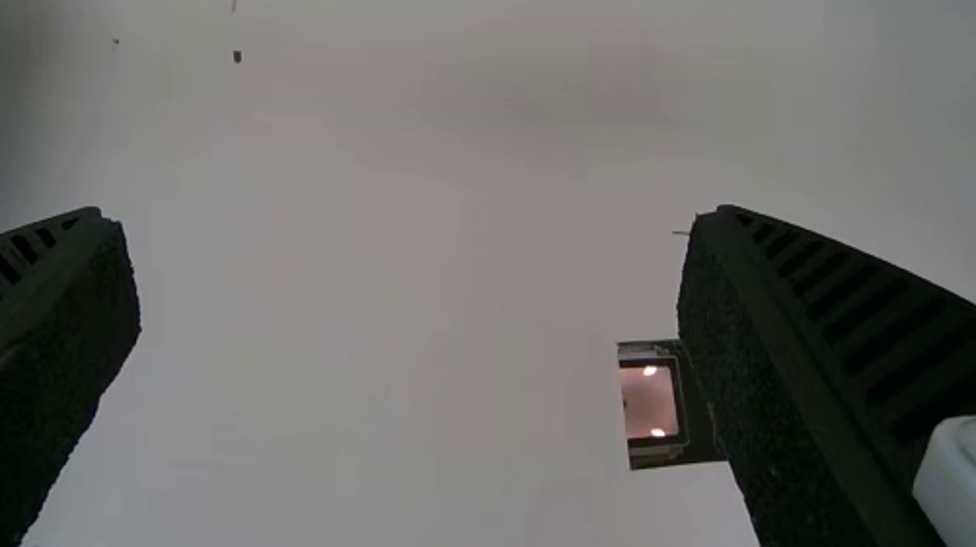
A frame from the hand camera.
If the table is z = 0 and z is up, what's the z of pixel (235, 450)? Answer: 0.0 inches
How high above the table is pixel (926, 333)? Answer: 11.6 inches
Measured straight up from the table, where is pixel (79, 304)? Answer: 10.0 inches
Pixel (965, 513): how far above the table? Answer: 12.1 inches
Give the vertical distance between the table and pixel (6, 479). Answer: 10.4 inches
